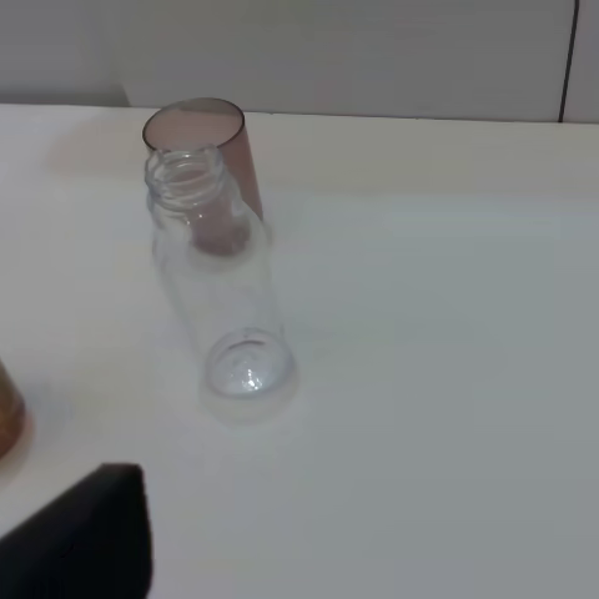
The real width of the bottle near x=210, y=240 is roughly 5.6 cm.
